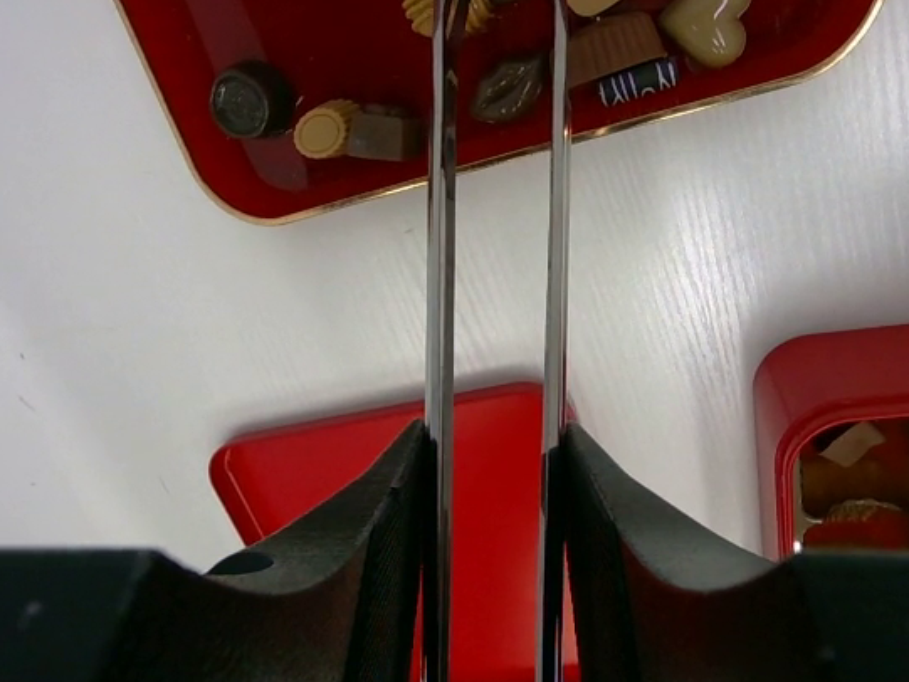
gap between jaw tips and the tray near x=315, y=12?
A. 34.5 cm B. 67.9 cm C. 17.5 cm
C.

